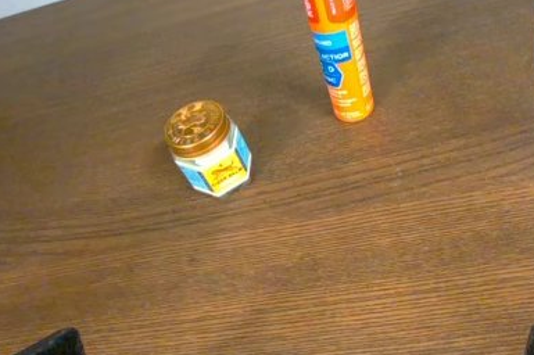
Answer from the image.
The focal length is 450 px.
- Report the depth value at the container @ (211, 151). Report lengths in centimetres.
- 26.4 centimetres.
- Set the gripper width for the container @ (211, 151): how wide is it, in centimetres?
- 4.2 centimetres.
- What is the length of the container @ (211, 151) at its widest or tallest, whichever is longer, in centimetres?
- 5.9 centimetres.
